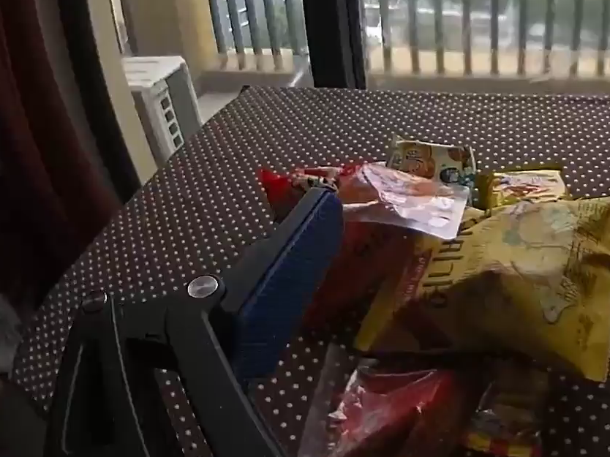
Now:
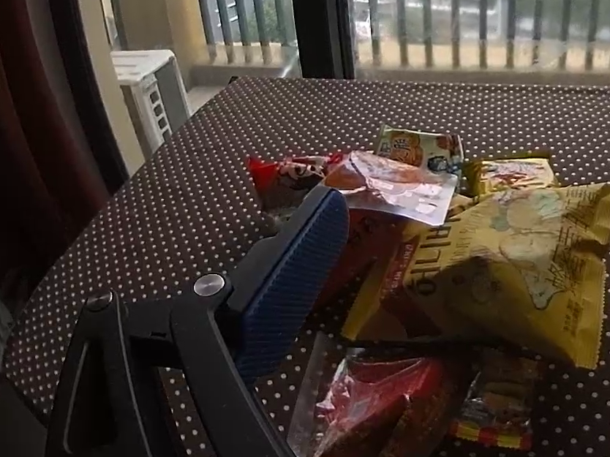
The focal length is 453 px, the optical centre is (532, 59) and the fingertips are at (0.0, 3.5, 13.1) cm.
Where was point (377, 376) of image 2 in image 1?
[389, 387]
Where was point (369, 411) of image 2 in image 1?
[381, 422]
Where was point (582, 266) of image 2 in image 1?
[593, 280]
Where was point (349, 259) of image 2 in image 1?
[359, 270]
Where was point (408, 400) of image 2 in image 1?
[420, 411]
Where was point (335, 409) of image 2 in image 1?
[347, 419]
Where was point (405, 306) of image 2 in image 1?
[418, 319]
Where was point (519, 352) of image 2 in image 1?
[530, 363]
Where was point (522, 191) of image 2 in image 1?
[534, 204]
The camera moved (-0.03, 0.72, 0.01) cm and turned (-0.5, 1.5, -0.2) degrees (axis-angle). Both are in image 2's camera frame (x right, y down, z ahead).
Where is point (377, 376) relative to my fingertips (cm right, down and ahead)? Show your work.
Match in image 1: (389, 387)
Lens distortion: too large to triangulate
Depth ≈ 20.4 cm
Right of the camera ≈ -9.0 cm
Down from the camera ≈ 18.4 cm
From the fingertips = (right, down, depth) - fingertips = (-9.0, 18.4, 20.4) - (0.0, 3.5, 13.1) = (-9.0, 14.9, 7.3) cm
If I closed now, would that point be between the fingertips? no
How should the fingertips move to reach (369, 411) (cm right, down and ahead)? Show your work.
Match in image 1: (381, 422)
Lens distortion: too large to triangulate
Depth ≈ 16.4 cm
Right of the camera ≈ -8.1 cm
Down from the camera ≈ 17.6 cm
From the fingertips = (right, down, depth) - fingertips = (-8.1, 17.6, 16.4) - (0.0, 3.5, 13.1) = (-8.1, 14.1, 3.3) cm
If I closed now, would that point be between the fingertips? no
